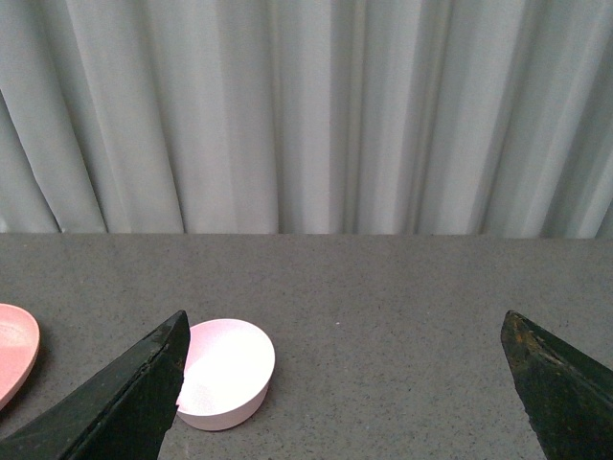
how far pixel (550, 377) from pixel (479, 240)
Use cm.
around 66.6 centimeters

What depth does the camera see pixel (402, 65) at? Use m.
around 0.562 meters

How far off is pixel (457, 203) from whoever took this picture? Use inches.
around 27.3 inches

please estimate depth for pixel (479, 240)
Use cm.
around 69.3 centimeters

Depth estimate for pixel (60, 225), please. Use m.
around 0.694 meters

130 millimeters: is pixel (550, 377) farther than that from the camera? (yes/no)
no

